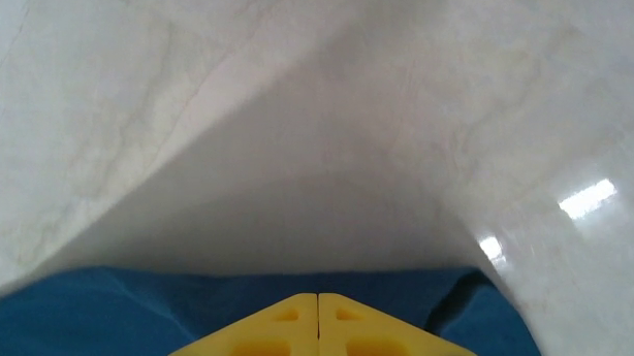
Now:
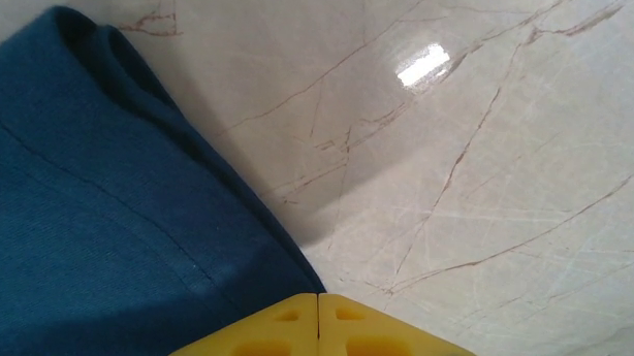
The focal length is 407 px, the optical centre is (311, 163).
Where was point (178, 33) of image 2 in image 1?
[547, 311]
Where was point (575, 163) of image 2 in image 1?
out of view
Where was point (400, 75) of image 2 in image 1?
out of view
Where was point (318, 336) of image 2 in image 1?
on the gripper
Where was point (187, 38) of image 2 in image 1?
[550, 314]
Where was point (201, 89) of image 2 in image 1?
[551, 336]
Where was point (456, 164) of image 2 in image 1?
out of view
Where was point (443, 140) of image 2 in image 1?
out of view
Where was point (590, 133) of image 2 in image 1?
out of view
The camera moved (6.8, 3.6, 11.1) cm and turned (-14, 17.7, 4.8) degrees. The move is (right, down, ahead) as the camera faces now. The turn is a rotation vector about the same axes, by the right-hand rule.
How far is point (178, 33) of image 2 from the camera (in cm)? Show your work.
Same point in image 1: (547, 311)
Lens distortion: small
With the camera's turn undone = (547, 311) rotated by (14, -17.7, -4.8) degrees = (399, 183)
Parallax in x = 399 - 178 = 221 px
Pixels from centre = 399 - 311 = 88 px
Depth = (focal length * move right - pixels from centre * move ahead) / parallax = (407 * 6.8 - 88 * 11.1) / 221 = (2767.6 - 976.8) / 221 = 1790.8 / 221 = 8.1 cm
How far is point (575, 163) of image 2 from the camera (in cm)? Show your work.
Same point in image 1: out of view, so can't triangulate
Estimated depth ~ 11.0 cm
